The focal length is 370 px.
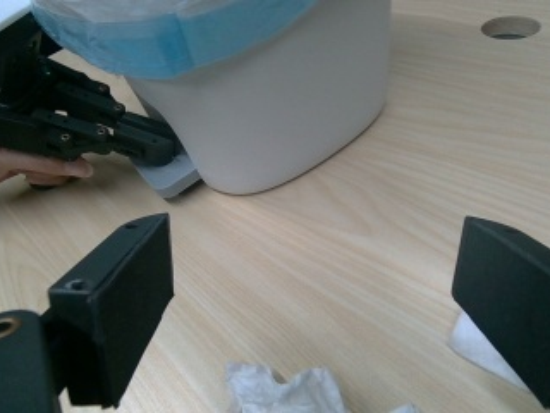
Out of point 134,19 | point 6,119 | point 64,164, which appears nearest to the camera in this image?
point 134,19

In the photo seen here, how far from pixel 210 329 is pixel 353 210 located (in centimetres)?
11.4

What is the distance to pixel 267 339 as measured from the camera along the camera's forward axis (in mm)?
196

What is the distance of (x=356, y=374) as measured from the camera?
17.5 centimetres

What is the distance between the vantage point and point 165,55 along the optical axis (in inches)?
6.68

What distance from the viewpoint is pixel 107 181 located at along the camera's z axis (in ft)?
1.055

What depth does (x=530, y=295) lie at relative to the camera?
74 millimetres

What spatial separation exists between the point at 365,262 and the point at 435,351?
0.059 meters

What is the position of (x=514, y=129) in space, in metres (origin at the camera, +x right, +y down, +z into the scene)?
(0.169, -0.054, 0.260)

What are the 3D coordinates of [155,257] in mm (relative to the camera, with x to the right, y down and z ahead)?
(-28, 12, 87)

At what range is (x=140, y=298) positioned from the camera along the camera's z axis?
3.10 inches

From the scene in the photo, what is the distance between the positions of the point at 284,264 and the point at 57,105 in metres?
0.200

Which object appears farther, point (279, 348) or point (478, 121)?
point (478, 121)

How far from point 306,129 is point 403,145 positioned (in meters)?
0.078

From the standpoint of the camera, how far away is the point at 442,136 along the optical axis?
0.272 m

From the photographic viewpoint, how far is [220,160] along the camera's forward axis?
247 mm

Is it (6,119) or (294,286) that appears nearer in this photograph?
(294,286)
